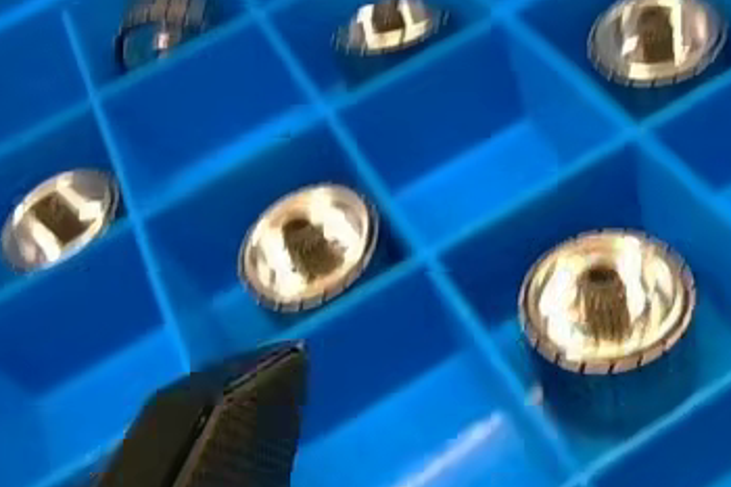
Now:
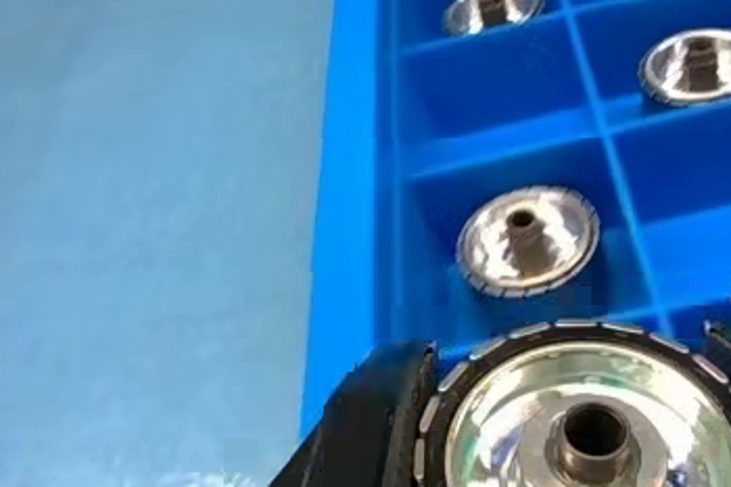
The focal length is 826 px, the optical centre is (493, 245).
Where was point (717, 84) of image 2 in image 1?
[333, 262]
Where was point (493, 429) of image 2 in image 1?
out of view
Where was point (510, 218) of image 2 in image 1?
out of view
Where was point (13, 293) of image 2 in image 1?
out of view
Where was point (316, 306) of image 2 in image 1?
out of view
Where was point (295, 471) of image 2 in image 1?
on the gripper
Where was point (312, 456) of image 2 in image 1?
on the gripper
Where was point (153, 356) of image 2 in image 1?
out of view
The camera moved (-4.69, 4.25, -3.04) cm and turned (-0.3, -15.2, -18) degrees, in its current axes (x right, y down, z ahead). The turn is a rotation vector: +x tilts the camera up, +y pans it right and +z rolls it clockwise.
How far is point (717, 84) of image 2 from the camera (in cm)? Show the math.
Match in image 1: (333, 262)
Lens distortion: small
Corrected for the turn = (333, 262) rotated by (0.3, 15.2, 18) degrees = (554, 242)
Disparity in x = 554 - 717 = -163 px
Pixels from centre = 554 - 493 = 61 px
Depth = (focal length · move right - pixels from centre · move ahead) / disparity = (826 · (-4.69) - 61 · (-3.04)) / (-163) = (-3873.94 - (-185.44)) / (-163) = -3688.5 / (-163) = 22.6 cm
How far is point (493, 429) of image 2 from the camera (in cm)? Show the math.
Match in image 1: out of view, so can't triangulate
Depth ≈ 8.6 cm
